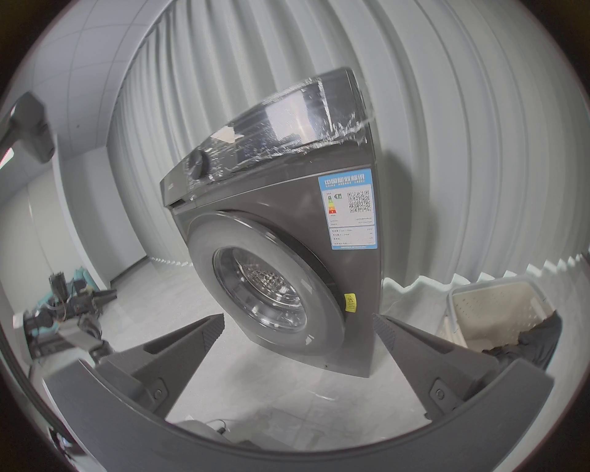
1. how far away is the surface at 342,112 from the camera in this shot
~14.4 cm.
2. Looking at this photo, is the surface at 322,270 or the surface at 218,120 farther from where the picture was taken?
The surface at 218,120.
3. From where this photo was taken, how far away is the surface at 296,279?
~26.0 cm.
4. camera to the surface at 426,308 distance pls
~62.0 cm.
